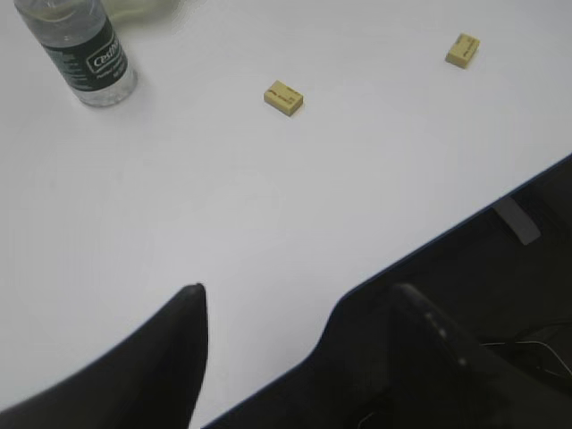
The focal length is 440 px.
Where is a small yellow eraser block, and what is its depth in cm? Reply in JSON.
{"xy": [281, 96], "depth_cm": 40.3}
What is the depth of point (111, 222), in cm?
35.7
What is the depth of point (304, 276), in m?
0.334
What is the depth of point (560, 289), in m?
1.044
